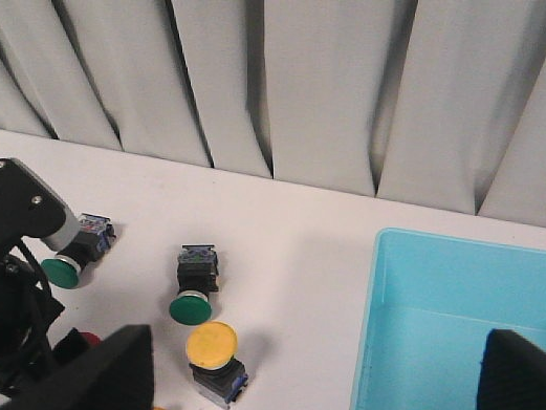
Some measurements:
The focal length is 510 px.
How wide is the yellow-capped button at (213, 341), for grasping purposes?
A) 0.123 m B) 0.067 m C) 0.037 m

C

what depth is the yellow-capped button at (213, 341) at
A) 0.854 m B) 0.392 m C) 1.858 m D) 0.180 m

B

